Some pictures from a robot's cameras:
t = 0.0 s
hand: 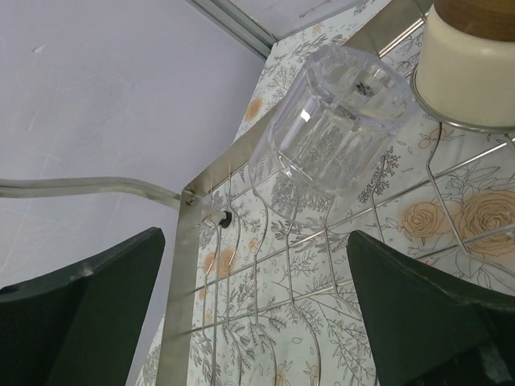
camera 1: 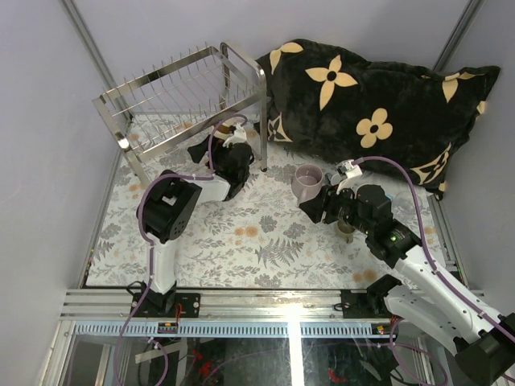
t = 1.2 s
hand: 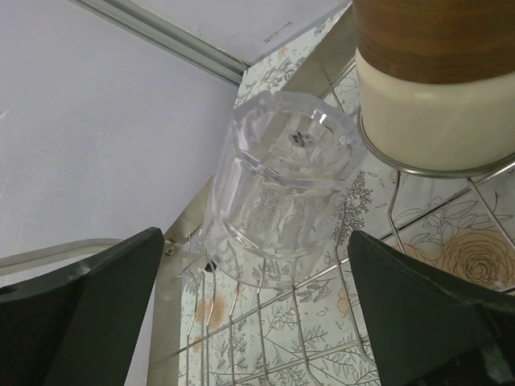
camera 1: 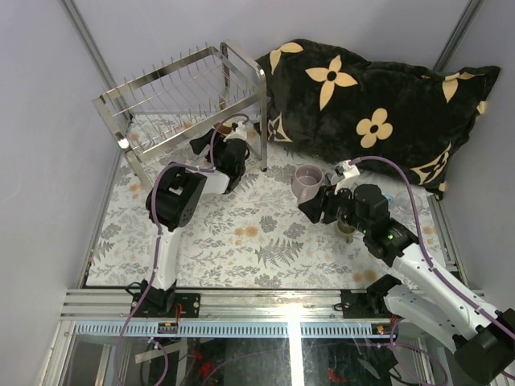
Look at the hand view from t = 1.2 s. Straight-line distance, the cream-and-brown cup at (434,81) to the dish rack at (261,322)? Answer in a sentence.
The distance is about 25 centimeters.
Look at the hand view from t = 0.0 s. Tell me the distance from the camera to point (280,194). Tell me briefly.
Estimated at 20 centimeters.
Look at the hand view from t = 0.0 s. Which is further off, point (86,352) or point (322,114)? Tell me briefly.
Point (322,114).
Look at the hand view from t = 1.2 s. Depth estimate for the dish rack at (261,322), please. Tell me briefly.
About 29 centimeters.
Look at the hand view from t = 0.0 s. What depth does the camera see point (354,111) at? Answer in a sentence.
I'd estimate 16 centimeters.
